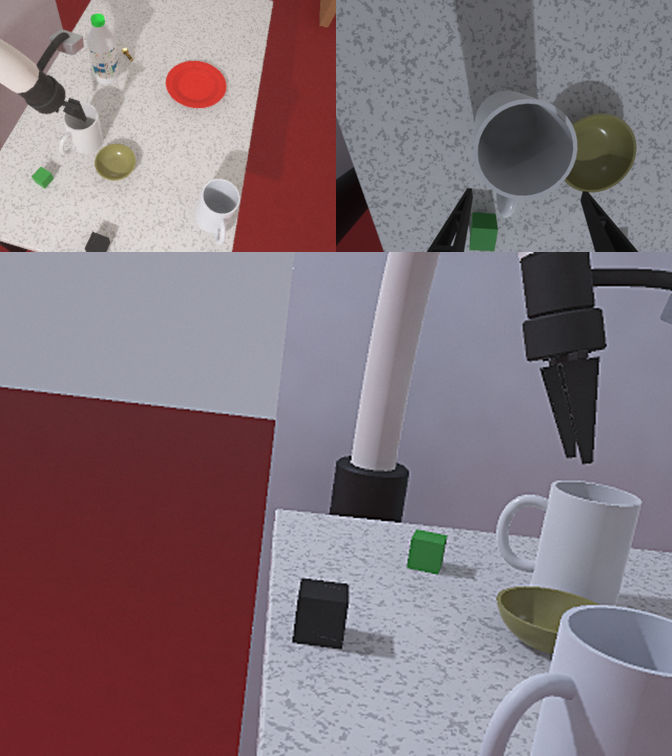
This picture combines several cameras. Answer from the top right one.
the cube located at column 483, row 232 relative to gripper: left 3.5cm, down 11.9cm, forward 5.4cm
